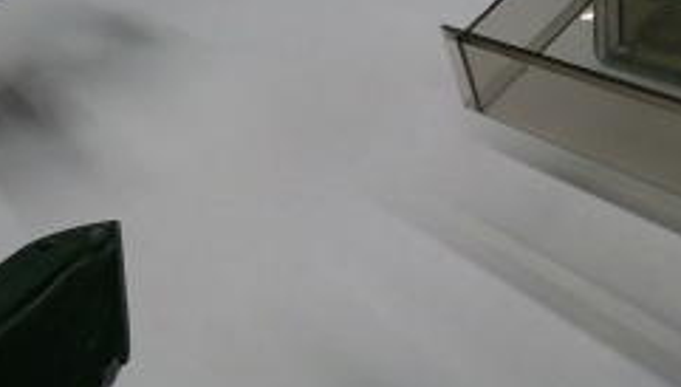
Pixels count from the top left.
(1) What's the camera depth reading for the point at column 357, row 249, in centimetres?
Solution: 20.4
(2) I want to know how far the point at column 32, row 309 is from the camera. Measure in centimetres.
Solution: 6.6
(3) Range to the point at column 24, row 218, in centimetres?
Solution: 28.3
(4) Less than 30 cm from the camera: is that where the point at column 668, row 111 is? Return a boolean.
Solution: True
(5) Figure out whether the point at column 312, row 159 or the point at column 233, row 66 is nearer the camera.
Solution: point at column 312, row 159
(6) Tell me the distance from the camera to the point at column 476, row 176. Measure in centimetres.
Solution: 20.8
